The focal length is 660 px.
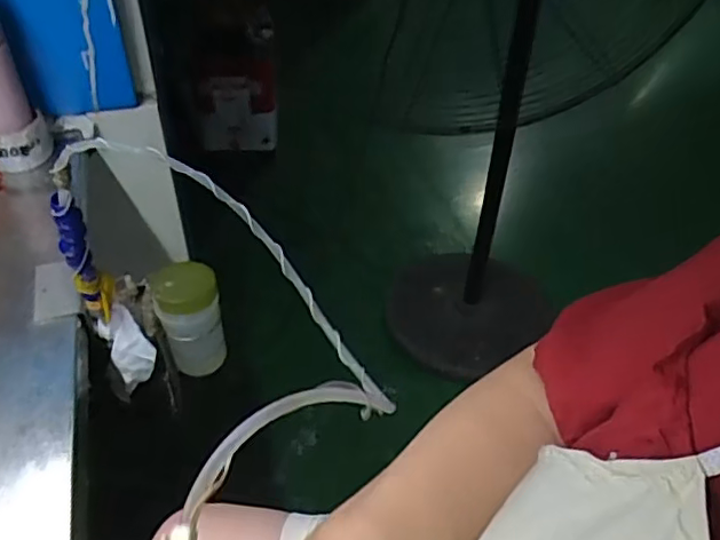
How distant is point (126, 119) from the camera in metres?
0.994

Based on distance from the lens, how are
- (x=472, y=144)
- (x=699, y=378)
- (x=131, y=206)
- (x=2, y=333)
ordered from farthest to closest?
(x=472, y=144)
(x=131, y=206)
(x=2, y=333)
(x=699, y=378)

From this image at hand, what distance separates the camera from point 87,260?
66.6 cm

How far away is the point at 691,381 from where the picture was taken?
22.2cm

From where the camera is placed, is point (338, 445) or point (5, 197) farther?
point (338, 445)

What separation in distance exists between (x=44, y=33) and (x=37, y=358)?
0.504 metres

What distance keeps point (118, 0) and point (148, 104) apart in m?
0.167

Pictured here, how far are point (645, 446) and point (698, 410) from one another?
2.5 centimetres

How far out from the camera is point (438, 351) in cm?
147.7

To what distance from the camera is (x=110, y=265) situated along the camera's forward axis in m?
1.169

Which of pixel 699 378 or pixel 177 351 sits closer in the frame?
pixel 699 378

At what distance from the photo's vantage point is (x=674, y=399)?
224mm

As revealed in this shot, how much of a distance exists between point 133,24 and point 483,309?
1.029 meters

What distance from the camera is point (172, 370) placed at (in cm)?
81.4

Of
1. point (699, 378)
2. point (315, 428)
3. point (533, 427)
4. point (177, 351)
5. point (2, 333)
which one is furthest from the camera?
point (315, 428)

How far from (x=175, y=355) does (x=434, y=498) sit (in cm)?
56.7

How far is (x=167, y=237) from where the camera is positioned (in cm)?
115.5

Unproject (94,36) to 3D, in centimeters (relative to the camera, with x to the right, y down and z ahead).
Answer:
(-36.4, -32.0, 89.4)

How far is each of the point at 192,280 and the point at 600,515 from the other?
611 millimetres

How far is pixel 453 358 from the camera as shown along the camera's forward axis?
1462mm

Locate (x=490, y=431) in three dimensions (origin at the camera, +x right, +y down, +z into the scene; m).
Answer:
(0.067, 0.083, 0.340)

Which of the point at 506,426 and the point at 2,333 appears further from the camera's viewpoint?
the point at 2,333

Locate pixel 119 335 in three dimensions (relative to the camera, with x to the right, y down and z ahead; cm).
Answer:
(-26.6, 7.3, 72.3)
